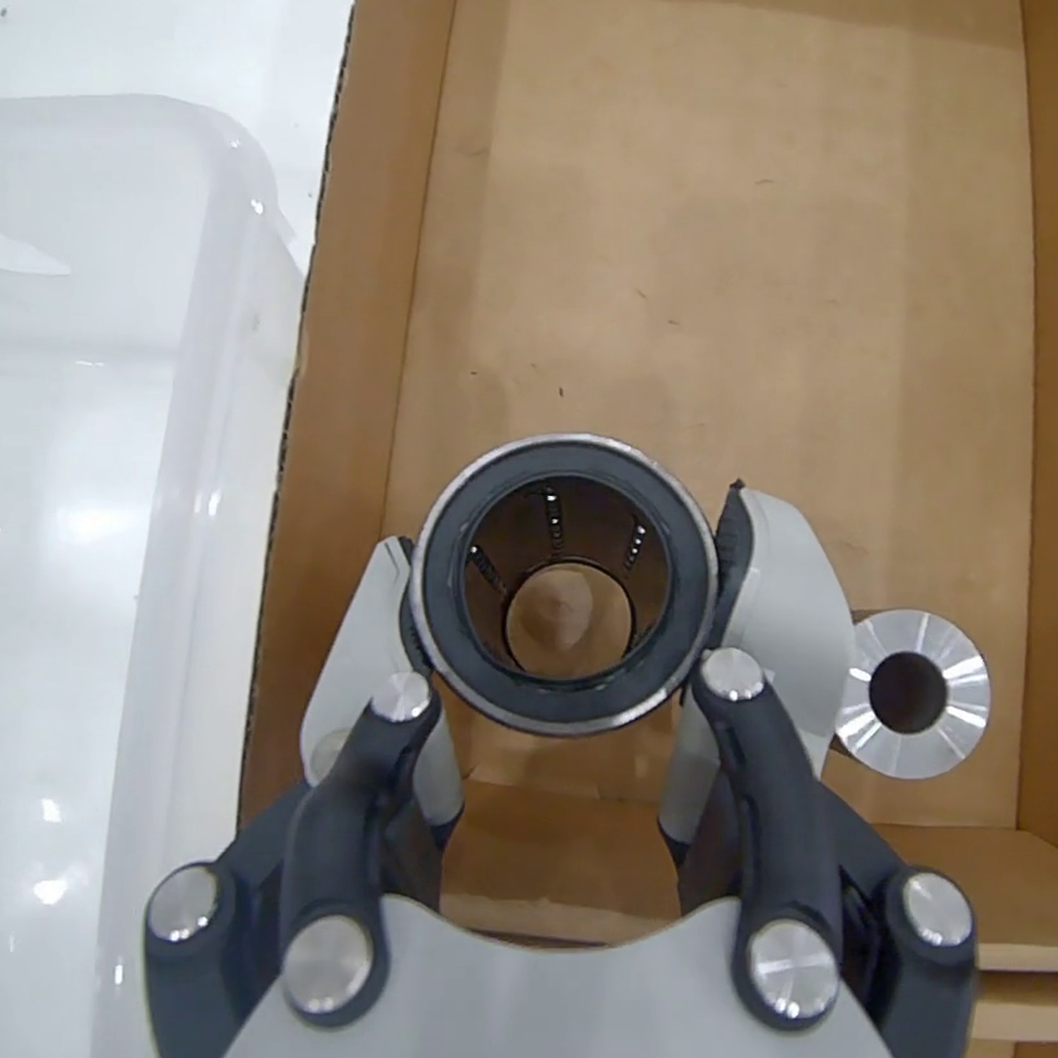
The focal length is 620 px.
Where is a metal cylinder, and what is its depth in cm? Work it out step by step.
Location: (917, 685)
Edges: (901, 777), (932, 614)
Size in pixels = √((932 − 901)² + (777 − 614)²) = 166 px
Physical size ≈ 3.7 cm
Distance from the camera = focal length × physical size / size in pixels = 620 × 3.7 / 166 = 13.8 cm
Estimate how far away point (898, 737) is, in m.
0.135
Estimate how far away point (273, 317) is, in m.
0.112
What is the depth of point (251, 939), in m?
0.069
